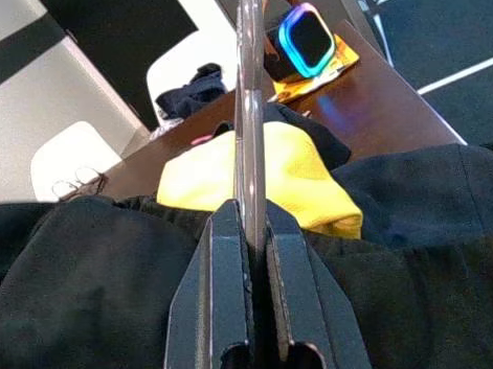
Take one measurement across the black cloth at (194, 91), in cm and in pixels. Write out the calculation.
True span ~ 17.2 cm
Opposite edges: (164, 111), (221, 74)
Span in the image = sqrt((221 - 164)**2 + (111 - 74)**2) = 68 px
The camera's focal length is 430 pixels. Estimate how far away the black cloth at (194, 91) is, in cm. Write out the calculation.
Distance = focal length * true span / span in the image = 430 * 17.2 / 68 = 108.8 cm
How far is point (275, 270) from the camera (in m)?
0.079
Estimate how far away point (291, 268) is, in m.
0.078
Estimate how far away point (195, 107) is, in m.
1.035
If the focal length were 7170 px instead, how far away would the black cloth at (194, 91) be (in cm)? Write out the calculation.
Distance = focal length * true span / span in the image = 7170 * 17.2 / 68 = 1813.6 cm
